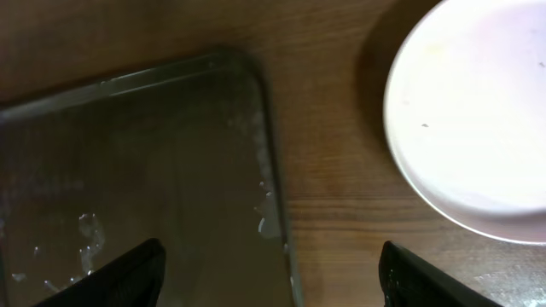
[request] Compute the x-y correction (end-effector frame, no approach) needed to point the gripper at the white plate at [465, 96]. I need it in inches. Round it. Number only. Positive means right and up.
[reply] (6, 1)
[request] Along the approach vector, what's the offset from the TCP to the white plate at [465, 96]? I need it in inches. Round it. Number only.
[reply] 6
